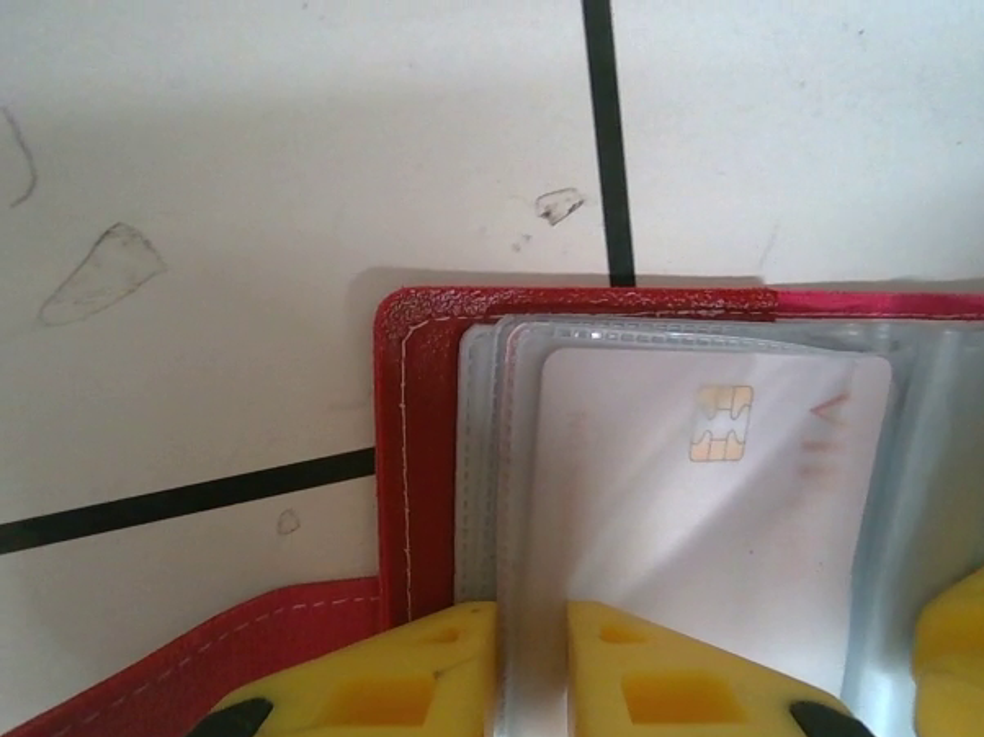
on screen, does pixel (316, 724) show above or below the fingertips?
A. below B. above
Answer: A
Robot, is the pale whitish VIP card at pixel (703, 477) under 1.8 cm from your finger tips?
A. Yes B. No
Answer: B
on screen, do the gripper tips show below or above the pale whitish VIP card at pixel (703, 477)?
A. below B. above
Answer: A
